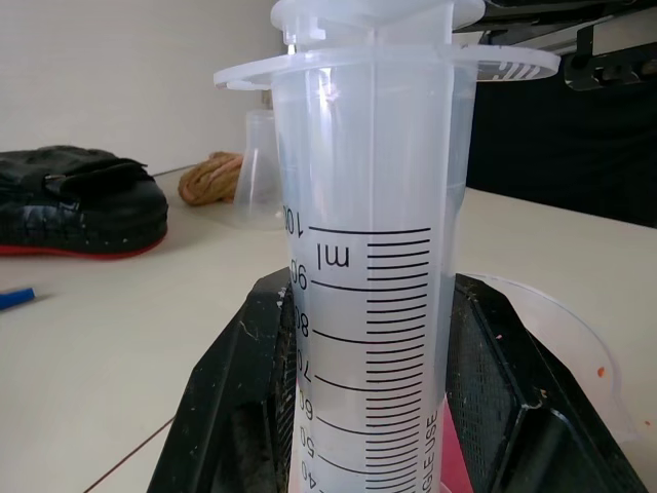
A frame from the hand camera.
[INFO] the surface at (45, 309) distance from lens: 33.3 cm
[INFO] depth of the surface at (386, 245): 6.9 cm
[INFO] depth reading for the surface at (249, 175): 47.4 cm
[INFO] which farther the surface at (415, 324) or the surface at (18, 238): the surface at (18, 238)
